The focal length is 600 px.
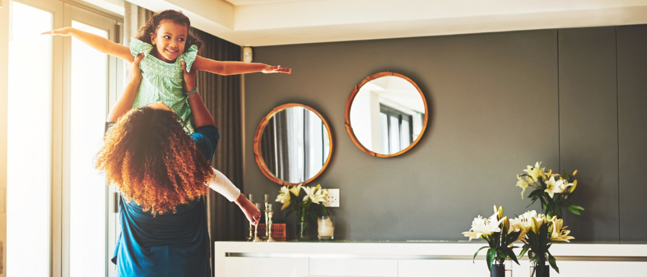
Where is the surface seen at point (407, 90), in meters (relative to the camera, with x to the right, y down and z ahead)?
(0.56, -0.32, 4.00)

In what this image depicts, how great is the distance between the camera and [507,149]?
384 centimetres

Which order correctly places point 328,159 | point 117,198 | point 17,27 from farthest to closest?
point 328,159 → point 117,198 → point 17,27

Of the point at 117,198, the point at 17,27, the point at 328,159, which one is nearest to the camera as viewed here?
the point at 17,27

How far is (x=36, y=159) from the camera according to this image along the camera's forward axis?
10.2 ft

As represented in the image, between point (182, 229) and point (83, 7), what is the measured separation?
195 cm

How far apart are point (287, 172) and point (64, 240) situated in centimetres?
150

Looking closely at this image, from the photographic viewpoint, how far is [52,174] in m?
3.19

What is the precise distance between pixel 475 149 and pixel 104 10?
2420mm

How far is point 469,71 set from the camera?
392cm

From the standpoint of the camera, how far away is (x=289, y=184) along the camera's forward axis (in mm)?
4193

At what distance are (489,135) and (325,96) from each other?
1139 millimetres

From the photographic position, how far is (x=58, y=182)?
3217mm

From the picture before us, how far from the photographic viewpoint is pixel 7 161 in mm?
2931

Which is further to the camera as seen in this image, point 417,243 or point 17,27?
point 417,243

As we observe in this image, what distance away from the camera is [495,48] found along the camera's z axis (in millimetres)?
3874

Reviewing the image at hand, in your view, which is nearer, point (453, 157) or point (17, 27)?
point (17, 27)

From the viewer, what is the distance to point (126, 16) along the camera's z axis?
3338mm

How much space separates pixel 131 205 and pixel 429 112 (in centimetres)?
252

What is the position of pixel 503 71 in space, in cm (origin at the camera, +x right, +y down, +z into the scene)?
(117, -44, 386)

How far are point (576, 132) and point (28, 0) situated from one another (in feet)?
10.5

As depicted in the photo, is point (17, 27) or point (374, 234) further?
point (374, 234)

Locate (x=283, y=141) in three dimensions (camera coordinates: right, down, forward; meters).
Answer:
(-0.28, 0.02, 4.23)
